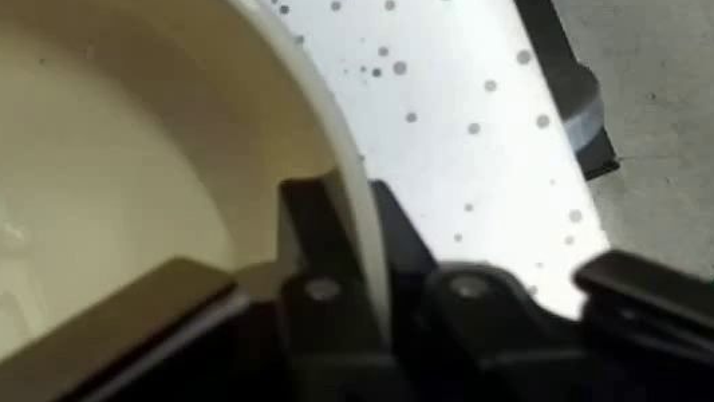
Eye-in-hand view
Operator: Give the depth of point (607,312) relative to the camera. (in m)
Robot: about 0.13 metres
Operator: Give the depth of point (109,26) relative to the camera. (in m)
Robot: about 0.16 metres
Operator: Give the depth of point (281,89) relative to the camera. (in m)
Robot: about 0.15 metres
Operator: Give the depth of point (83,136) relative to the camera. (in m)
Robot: about 0.17 metres
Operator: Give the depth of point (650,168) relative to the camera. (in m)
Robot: about 0.85 metres
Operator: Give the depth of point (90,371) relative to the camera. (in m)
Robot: about 0.10 metres
